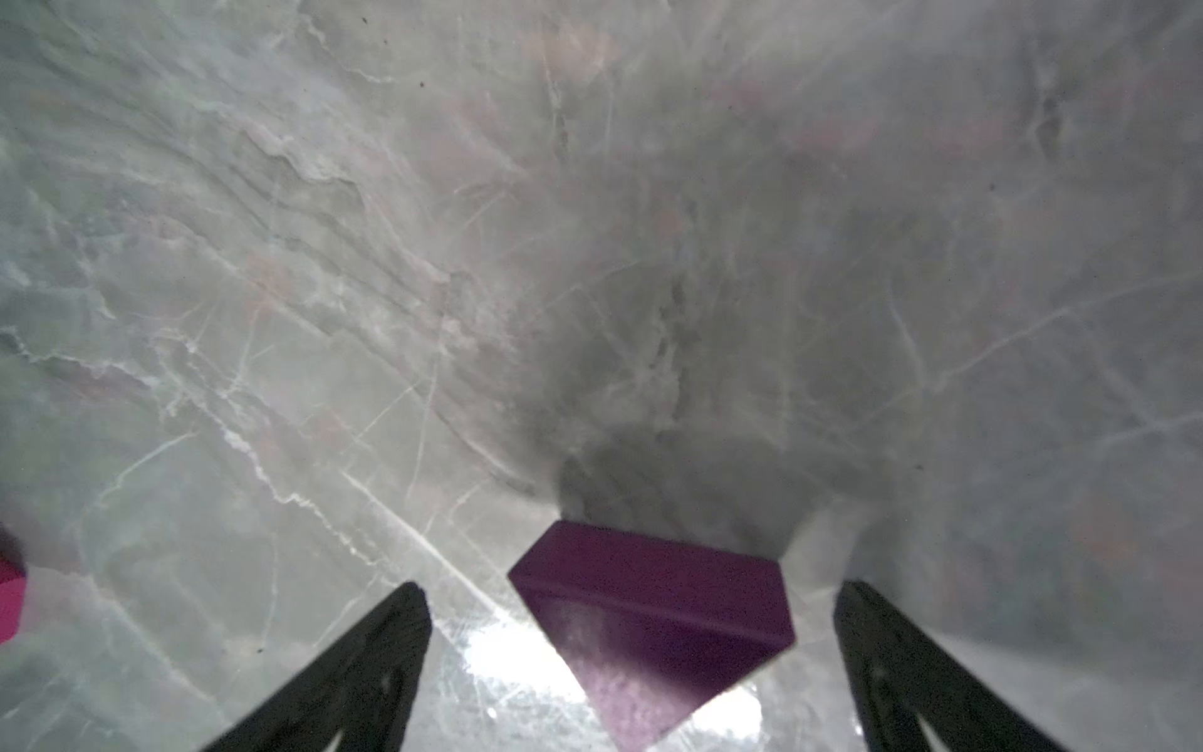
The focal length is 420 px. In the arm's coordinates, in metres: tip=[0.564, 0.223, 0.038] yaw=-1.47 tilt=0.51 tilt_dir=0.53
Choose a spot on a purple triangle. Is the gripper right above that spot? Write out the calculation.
Purple triangle: at (650, 618)
Spot straight below the gripper: (628, 615)
Gap right in the image ≈ 0.006 m
Gap up in the image ≈ 0.004 m
Image right, in the arm's axes = (cos(yaw), sin(yaw)) = (cos(-1.47), sin(-1.47)) = (0.101, -0.995)
Image up, in the arm's axes = (-sin(yaw), cos(yaw)) = (0.995, 0.101)
Move = gap right · image right + gap up · image up = 0.006 · (0.101, -0.995) + 0.004 · (0.995, 0.101) = (0.005, -0.006) m
Target = tip + move = (0.564, 0.223) + (0.005, -0.006) = (0.569, 0.217) m
Length of the move = √(0.005² + (-0.006)²) = 0.008 m
Lined up (within 0.02 m)? 0.008 < 0.02, so yes
